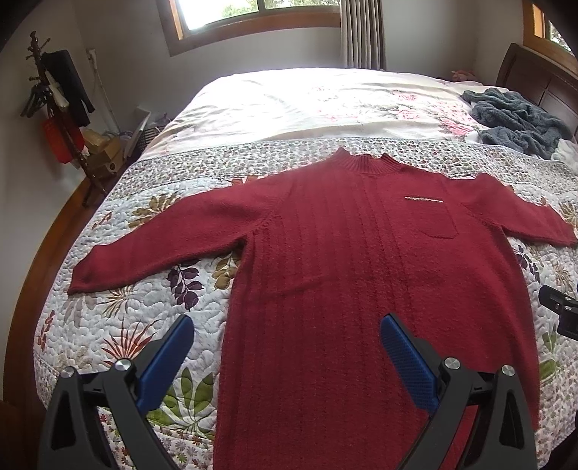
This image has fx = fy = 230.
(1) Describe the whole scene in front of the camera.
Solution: A dark red long-sleeved top is spread out flat on a bed with a floral-patterned cover, and black gripper parts with blue pads reach in from the bottom of the view. A crumpled dark grey cloth lies near the dark headboard on the right. A coat stand with items hanging on it is at the left, and there are windows along the top.
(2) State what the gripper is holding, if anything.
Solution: The gripper's jaws are open and not holding anything.
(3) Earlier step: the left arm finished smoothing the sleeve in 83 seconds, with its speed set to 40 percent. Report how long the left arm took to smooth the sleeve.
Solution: 83 seconds
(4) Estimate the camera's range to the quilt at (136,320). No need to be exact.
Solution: The camera is separated from the quilt at (136,320) by 269 mm.
